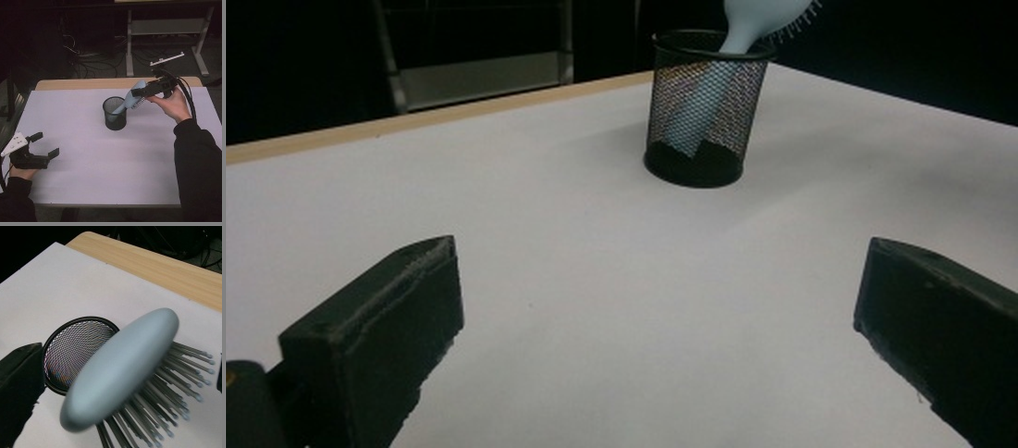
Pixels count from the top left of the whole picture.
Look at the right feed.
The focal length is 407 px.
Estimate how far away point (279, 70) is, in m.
1.14
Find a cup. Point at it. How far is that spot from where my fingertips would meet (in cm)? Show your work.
Where the fingertips would meet: at (656, 250), depth: about 11.4 cm
Cup: at (707, 105), depth: about 27.9 cm
Ahead = object depth - fingertip depth = 27.9 - 11.4 = 16.5 cm
Right of the fingertips: about 4.9 cm
Down from the fingertips: about -8.9 cm
Total distance = sqrt(ahead^2 + right^2 + down^2) = sqrt(16.5^2 + 4.9^2 + (-8.9)^2) = 19.4 cm
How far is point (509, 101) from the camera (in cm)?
50.4
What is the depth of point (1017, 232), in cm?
29.6
